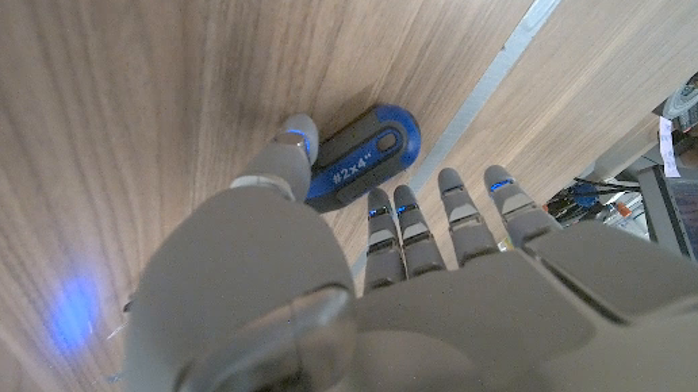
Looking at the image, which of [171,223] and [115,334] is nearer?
[171,223]

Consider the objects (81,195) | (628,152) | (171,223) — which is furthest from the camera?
(628,152)

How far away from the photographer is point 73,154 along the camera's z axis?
124 mm

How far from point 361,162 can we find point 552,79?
15.7 cm

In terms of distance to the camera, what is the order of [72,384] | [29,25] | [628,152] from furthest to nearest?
[628,152], [72,384], [29,25]

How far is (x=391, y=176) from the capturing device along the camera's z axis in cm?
15.6

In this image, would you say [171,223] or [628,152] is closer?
[171,223]

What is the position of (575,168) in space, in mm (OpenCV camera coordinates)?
(267, -30, 344)

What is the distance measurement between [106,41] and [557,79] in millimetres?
251

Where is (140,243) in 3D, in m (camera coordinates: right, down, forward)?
(-0.118, 0.025, 0.174)

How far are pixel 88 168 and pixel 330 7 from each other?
119mm

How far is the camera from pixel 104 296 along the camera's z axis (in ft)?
0.65

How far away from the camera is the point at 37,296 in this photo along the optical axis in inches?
6.90

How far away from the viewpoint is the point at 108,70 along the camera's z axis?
10.7 cm

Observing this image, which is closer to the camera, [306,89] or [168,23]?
[168,23]

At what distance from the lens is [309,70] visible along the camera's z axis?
0.13 m

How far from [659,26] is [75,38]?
0.33 m

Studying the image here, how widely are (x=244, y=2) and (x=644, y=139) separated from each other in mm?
1046

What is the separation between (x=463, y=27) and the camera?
147 millimetres

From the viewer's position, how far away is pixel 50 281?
17.0cm

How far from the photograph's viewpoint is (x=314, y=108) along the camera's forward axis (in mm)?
150

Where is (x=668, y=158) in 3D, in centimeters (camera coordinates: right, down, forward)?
(44.7, -4.8, 40.4)

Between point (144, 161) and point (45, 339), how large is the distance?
0.547 feet
